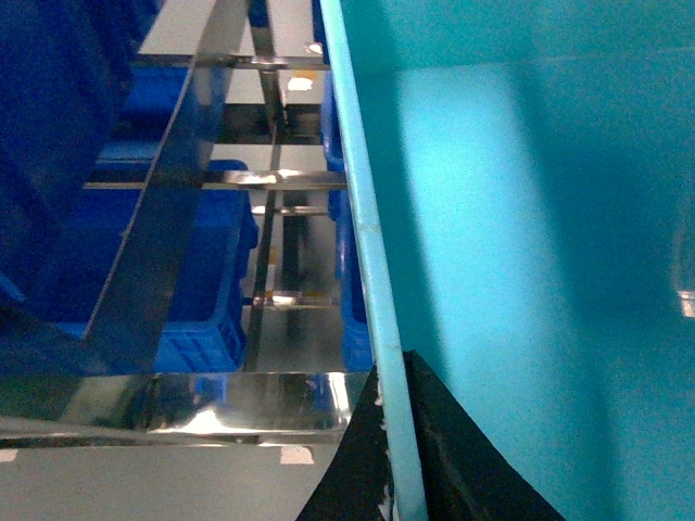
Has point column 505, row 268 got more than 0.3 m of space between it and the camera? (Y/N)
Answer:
N
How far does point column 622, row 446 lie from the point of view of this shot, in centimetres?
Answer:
15.7
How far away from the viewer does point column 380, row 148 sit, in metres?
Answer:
0.195
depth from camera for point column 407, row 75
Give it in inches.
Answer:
8.1
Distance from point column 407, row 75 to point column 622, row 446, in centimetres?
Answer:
17.6
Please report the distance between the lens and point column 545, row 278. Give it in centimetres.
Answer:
17.7
